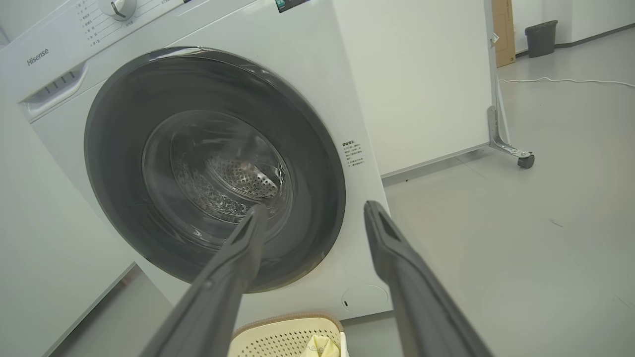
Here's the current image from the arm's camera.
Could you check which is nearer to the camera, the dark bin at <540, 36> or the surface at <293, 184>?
the surface at <293, 184>

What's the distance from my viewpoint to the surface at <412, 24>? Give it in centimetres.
91.7 centimetres

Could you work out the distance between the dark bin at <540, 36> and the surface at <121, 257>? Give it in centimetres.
398.1 centimetres

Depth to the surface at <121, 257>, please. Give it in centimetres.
122.0 centimetres

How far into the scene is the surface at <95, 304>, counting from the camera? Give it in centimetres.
105.6 centimetres

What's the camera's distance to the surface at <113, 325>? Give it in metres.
0.969 metres

